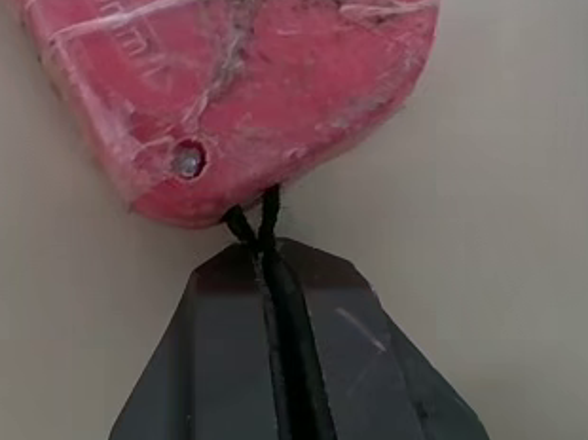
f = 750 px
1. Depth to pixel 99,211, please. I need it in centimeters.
10.1 centimeters
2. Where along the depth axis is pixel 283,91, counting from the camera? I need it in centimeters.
9.6 centimeters
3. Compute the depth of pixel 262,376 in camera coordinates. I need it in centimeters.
6.8 centimeters
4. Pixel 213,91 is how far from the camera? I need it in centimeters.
9.3 centimeters
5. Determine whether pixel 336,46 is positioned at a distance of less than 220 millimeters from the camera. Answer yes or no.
Yes
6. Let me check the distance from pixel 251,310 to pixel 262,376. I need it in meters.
0.010 meters
